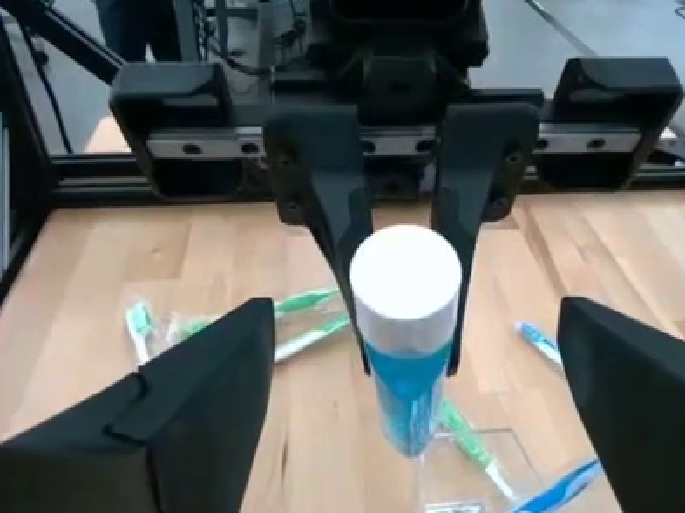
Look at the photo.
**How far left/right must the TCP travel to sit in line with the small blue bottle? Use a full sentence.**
The arm's lateral step to align the jaws with the small blue bottle is 0.3 centimeters to the left.

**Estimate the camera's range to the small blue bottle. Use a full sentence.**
The distance from the camera to the small blue bottle is 11.6 centimeters.

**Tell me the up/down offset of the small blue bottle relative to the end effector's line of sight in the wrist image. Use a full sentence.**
According to the wrist camera, the small blue bottle sits relative to the claw's center line at 0.7 centimeters up.

